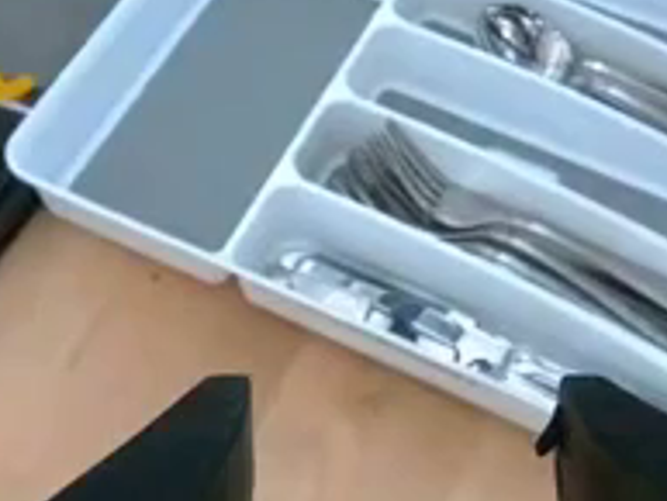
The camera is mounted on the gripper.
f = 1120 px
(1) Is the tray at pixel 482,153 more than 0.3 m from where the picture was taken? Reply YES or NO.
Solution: YES
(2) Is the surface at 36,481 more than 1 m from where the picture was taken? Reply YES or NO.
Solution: NO
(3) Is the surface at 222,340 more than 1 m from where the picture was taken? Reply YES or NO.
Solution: NO
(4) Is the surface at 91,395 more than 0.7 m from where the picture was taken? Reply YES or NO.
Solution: NO
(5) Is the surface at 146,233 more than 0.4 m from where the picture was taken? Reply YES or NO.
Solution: YES
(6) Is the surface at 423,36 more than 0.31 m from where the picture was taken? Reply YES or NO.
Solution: YES
